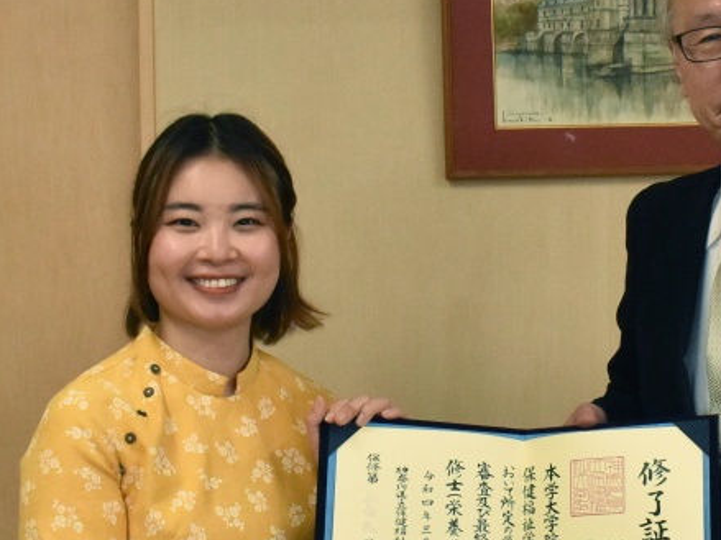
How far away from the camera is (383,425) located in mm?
1691

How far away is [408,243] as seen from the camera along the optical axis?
264 centimetres

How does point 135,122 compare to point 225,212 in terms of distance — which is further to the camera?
point 135,122

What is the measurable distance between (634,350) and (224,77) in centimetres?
108

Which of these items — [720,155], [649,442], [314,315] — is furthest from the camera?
[720,155]

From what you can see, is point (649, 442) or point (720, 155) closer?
point (649, 442)

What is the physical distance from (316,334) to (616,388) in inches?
32.8

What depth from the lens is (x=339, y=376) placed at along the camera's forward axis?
267cm

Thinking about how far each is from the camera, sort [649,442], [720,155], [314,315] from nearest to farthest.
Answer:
[649,442] < [314,315] < [720,155]

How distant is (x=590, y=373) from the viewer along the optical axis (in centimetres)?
262

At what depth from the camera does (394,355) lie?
8.71ft

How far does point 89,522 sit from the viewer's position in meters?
1.57

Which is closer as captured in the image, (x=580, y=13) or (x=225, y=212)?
(x=225, y=212)

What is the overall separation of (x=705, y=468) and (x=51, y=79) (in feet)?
5.54

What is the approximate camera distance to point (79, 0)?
2.75 m

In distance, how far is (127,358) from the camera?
5.55ft

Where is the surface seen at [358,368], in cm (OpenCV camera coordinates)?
(0, 20, 267)

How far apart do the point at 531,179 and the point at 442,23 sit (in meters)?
0.34

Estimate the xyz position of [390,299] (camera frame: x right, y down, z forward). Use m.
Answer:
(0.06, 0.06, 2.65)

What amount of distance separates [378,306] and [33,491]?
3.77 feet

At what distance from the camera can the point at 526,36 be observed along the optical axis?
257cm

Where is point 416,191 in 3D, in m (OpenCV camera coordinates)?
(0.11, -0.15, 2.63)

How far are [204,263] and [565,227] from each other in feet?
3.66
